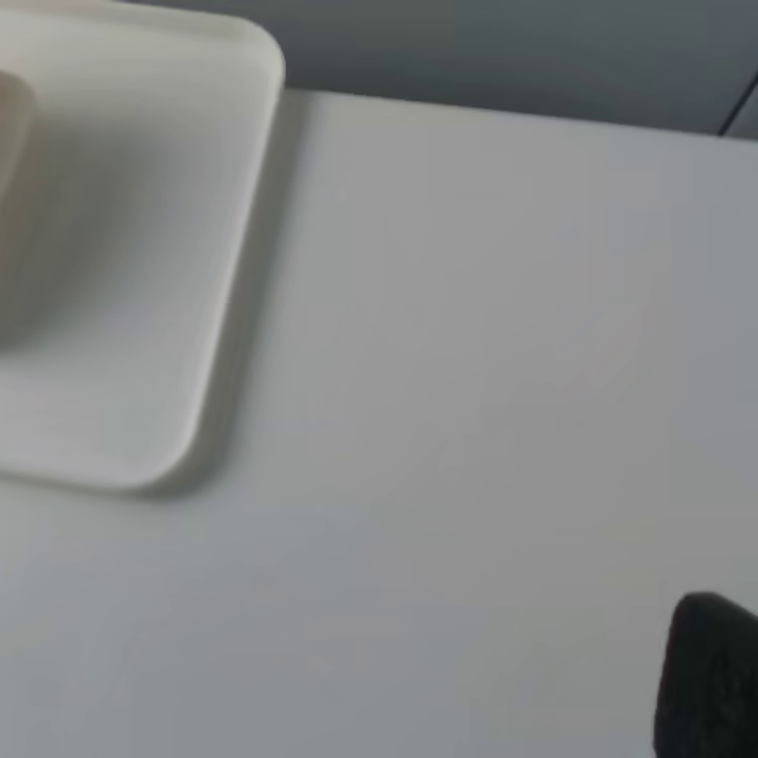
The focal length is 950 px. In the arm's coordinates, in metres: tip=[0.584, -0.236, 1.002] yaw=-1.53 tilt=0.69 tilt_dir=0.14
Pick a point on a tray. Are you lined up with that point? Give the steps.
Tray: at (223, 285)
Spot straight below the gripper: (317, 659)
Error right in the picture ≈ -0.042 m
Error up in the picture ≈ 0.175 m
Picture right, in the arm's axes = (cos(yaw), sin(yaw)) = (cos(-1.53), sin(-1.53)) = (0.041, -0.999)
Picture up, in the arm's axes = (-sin(yaw), cos(yaw)) = (0.999, 0.041)
Move = error right · picture right + error up · picture up = -0.042 · (0.041, -0.999) + 0.175 · (0.999, 0.041) = (0.173, 0.049) m
Target = tip + move = (0.584, -0.236) + (0.173, 0.049) = (0.757, -0.187) m
Length of the move = √(0.173² + 0.049²) = 0.180 m
Lined up (within 0.02 m)? 0.180 ≥ 0.02, so no
